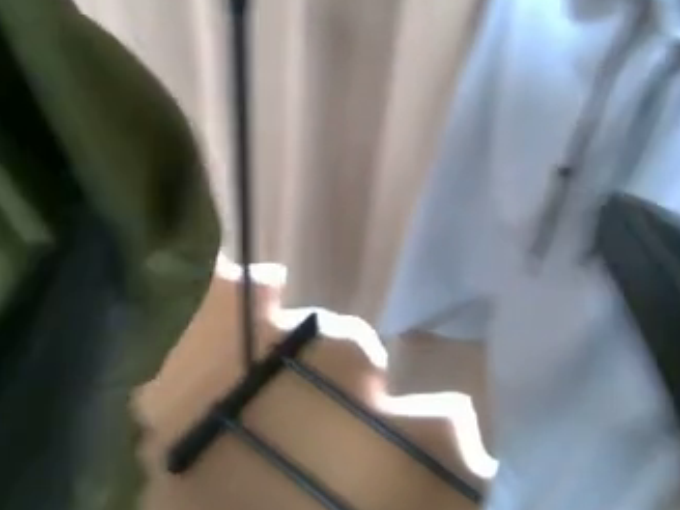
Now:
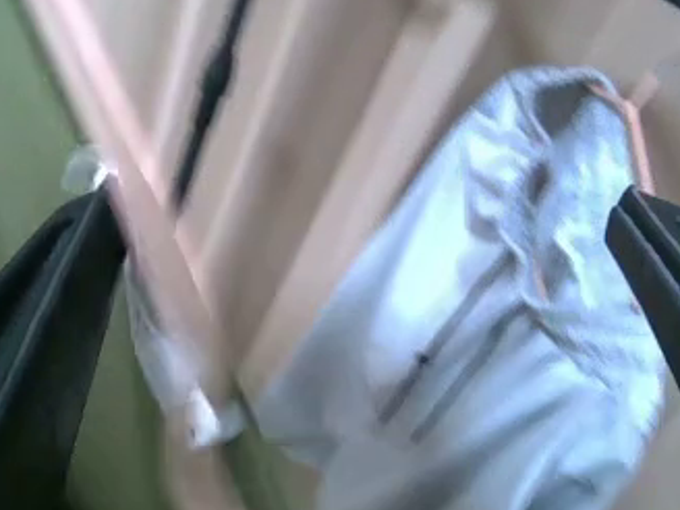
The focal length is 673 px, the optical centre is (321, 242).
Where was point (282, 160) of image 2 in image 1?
[337, 25]
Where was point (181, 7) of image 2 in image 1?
out of view
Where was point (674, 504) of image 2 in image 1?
out of view
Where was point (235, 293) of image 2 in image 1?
[331, 188]
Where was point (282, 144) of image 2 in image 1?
[331, 7]
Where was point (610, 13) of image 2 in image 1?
out of view
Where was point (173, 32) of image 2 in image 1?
out of view
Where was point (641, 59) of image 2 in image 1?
out of view
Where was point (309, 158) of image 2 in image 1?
[365, 11]
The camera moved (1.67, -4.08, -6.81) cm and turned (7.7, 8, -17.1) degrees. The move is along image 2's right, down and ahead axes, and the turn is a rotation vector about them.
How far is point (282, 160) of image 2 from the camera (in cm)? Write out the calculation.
Same point in image 1: (337, 25)
Lens distortion: small
Corrected for the turn = (337, 25) rotated by (-7.7, -8, 17.1) degrees = (293, 120)
Disparity in y = 120 - 160 = -40 px
Pixels from centre = 120 - 242 = -122 px
Depth = (focal length * move down - pixels from centre * move ahead) / disparity = (673 * (-4.08) - (-122) * (-6.81)) / (-40) = (-2745.84 - 830.82) / (-40) = -3576.66 / (-40) = 89.4 cm
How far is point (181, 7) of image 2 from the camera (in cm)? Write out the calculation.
Same point in image 1: out of view, so can't triangulate
Depth ≈ 93.2 cm
